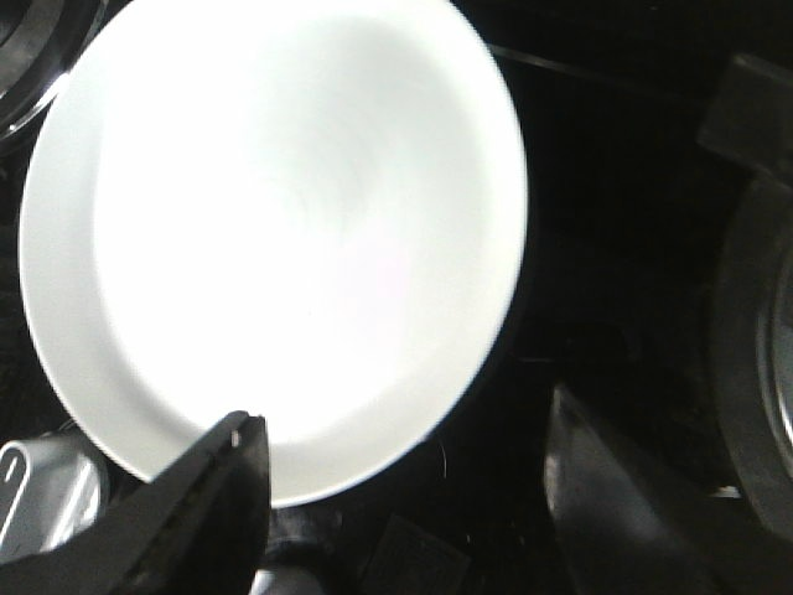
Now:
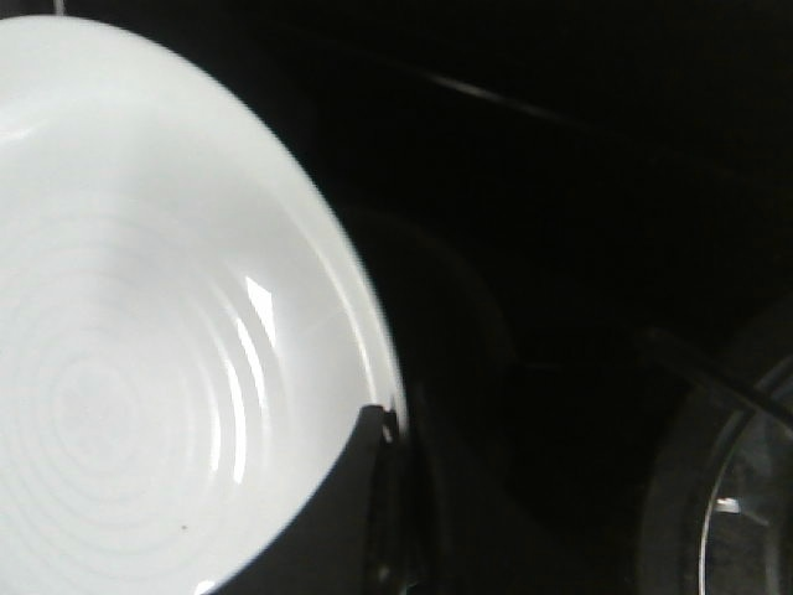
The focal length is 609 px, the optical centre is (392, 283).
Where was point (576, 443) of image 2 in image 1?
[644, 263]
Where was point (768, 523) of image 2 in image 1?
out of view
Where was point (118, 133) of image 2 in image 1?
out of view
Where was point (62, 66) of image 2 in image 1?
out of view
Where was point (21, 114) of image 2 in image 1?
out of view
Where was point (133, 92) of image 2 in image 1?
out of view
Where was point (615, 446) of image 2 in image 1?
[682, 262]
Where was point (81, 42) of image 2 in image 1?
out of view
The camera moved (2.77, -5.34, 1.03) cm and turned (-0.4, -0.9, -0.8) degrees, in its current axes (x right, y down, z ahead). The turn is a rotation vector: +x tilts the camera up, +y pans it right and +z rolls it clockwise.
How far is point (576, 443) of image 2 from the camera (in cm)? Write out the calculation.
Same point in image 1: (644, 263)
Lens distortion: small
Without the rotation = (644, 263) rotated by (0.4, 0.9, 0.8) degrees = (656, 262)
Shift in y = 262 - 443 = -181 px
Pixels from centre = 262 - 283 = -21 px
Depth = (focal length × move down - pixels from centre × move ahead) / shift = (609 × (-5.34) - (-21) × 1.03) / (-181) = (-3252.06 - (-21.63)) / (-181) = -3230.43 / (-181) = 17.8 cm
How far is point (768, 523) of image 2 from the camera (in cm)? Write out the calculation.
Same point in image 1: out of view, so can't triangulate
Depth ≈ 15.7 cm
